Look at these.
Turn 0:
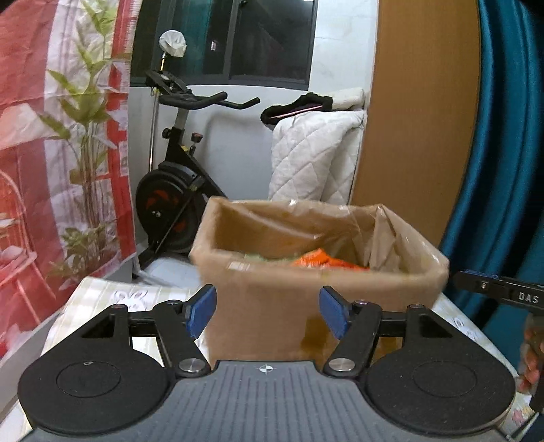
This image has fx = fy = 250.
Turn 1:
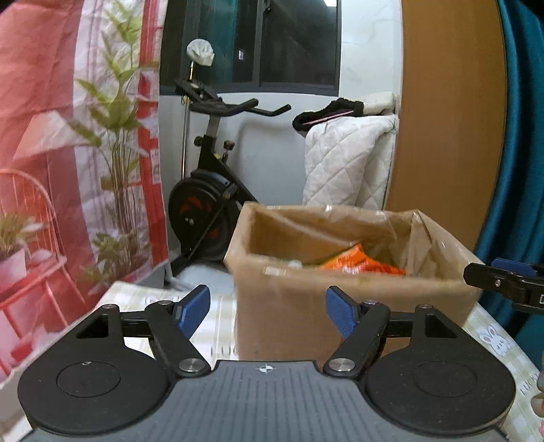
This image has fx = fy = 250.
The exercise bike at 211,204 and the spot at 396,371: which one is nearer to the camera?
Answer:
spot at 396,371
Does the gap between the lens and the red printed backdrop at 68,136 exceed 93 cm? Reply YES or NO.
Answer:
NO
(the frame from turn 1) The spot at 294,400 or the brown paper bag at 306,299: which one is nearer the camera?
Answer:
spot at 294,400
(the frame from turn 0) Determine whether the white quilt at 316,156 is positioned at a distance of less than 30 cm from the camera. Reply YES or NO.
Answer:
NO
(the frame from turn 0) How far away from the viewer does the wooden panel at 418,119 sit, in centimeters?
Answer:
54.6
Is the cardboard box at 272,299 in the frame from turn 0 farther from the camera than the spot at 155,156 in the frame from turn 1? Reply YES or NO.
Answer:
NO
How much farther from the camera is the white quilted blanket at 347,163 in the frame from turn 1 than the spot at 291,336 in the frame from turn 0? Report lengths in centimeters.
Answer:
51.4
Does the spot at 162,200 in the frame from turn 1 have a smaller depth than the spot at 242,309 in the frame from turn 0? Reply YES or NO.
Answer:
NO
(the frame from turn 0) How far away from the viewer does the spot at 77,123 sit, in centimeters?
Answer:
63.0
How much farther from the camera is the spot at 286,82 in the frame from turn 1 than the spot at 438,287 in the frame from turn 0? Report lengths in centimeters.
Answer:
107.1
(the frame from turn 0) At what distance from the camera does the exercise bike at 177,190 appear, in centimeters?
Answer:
119.6
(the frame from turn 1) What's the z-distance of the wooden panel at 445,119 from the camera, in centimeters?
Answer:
50.5
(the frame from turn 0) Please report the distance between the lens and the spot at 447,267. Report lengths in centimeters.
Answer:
26.0
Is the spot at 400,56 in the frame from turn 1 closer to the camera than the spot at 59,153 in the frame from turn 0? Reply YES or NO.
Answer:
YES
